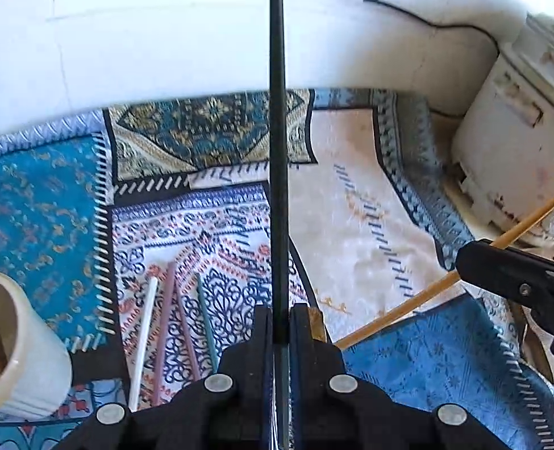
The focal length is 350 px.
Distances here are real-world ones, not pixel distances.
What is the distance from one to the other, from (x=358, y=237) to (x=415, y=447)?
30.7 centimetres

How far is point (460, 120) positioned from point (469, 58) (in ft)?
0.351

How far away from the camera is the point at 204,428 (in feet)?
0.213

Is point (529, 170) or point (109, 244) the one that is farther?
point (529, 170)

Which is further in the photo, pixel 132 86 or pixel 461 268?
pixel 132 86

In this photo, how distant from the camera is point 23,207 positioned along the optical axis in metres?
0.306

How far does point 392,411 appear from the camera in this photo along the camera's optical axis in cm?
6.6

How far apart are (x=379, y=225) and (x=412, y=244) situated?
42mm

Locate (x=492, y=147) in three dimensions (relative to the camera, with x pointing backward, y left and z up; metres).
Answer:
(-0.374, -0.273, 0.099)

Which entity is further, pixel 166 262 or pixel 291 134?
pixel 291 134

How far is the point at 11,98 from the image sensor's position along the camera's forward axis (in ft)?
0.919

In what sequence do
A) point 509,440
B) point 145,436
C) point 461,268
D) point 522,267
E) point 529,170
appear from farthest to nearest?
point 529,170 → point 509,440 → point 461,268 → point 522,267 → point 145,436

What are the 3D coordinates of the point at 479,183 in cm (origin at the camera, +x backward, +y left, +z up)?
(-40.2, -26.6, 5.5)

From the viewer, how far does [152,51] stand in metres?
0.309

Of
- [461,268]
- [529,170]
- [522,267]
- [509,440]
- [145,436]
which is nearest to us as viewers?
[145,436]

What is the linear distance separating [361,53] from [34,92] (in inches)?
14.90

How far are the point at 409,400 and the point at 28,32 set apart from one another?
496 mm

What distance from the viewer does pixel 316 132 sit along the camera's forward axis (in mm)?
437

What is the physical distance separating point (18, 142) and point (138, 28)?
183mm

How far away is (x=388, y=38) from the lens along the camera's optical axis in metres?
0.368

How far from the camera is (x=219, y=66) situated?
348 millimetres

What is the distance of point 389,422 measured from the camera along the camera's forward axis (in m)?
0.063

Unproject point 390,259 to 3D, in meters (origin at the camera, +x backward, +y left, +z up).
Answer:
(-0.352, -0.119, -0.037)
